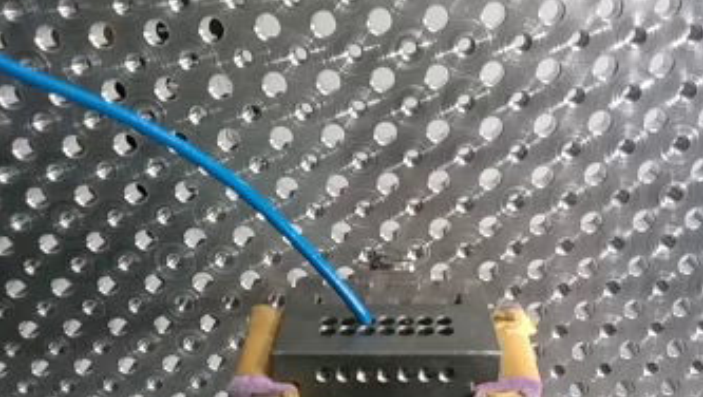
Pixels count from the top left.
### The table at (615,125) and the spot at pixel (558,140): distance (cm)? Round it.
2

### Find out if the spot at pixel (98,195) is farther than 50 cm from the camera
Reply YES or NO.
NO

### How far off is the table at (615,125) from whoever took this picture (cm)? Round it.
24

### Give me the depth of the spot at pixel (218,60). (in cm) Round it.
24

